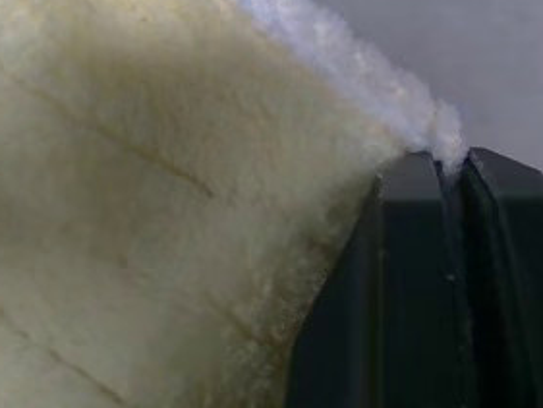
Not the pixel distance, the real one: how far is the spot at x=366, y=60 from the towel at x=28, y=229 in inches? Format: JSON
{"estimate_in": 1.8}

In this picture, how far from the camera is the spot at x=145, y=215 in inches? Format: JSON
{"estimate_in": 3.8}

Checking: how far is the towel at x=28, y=229 from my camera right now in inches? Format: JSON
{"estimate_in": 3.8}

Quick one: depth of the spot at x=184, y=364 in inches? Format: JSON
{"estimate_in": 3.5}

From this vantage point, how far off is the spot at x=143, y=209 in inches? Format: JSON
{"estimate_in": 3.8}

How far is the spot at x=58, y=233 from where the picture was taken in inches? Format: JSON
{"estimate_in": 3.8}

How far off is the spot at x=366, y=60 from whoever took this picture in inches? Format: JSON
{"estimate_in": 3.8}

